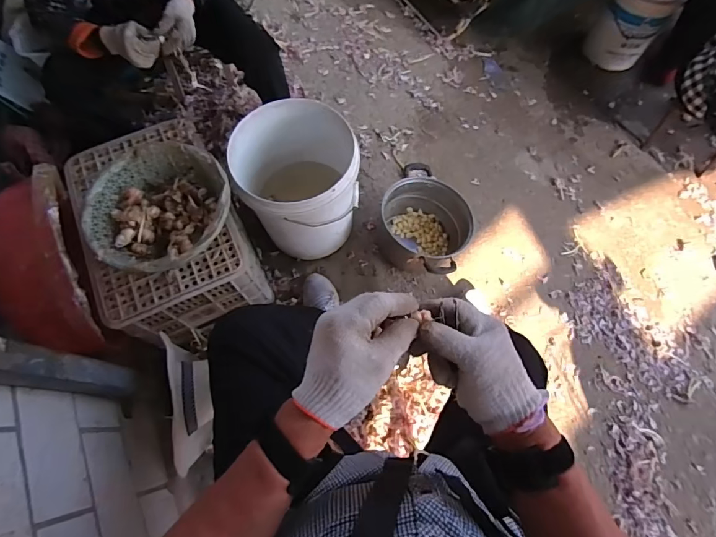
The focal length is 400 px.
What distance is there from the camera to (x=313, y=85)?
1.836 metres

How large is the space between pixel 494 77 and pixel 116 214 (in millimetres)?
1969

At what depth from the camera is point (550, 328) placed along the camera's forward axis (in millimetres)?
1396

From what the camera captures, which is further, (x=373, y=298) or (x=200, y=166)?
(x=200, y=166)

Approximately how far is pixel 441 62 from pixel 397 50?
0.240 metres

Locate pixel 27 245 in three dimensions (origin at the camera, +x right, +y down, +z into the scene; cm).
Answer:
(-79.2, -5.6, 96.8)

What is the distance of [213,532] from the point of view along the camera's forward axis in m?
0.336

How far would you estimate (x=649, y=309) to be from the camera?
1.544 m

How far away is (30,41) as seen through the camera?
1.510 m

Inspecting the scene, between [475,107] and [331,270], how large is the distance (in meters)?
1.203

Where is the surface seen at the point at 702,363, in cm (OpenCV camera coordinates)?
(126.5, 35.0, 148.5)

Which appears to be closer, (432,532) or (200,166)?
(432,532)

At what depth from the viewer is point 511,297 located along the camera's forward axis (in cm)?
142.4

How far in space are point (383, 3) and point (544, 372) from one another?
2.374 metres

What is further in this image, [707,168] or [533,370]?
[707,168]

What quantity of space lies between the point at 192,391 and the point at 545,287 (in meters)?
1.221

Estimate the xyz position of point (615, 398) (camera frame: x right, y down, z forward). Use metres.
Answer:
(0.851, 0.430, 1.332)

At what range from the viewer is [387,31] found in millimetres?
2203

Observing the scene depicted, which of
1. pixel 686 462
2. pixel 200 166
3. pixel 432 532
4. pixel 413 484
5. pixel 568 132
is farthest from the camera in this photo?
pixel 568 132

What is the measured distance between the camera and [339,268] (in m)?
1.383

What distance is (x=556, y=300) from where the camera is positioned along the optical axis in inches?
57.41

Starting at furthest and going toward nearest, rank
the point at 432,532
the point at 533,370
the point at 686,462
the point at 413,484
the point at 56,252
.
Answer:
the point at 686,462 > the point at 56,252 > the point at 533,370 > the point at 413,484 > the point at 432,532

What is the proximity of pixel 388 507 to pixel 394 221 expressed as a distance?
1.182 metres
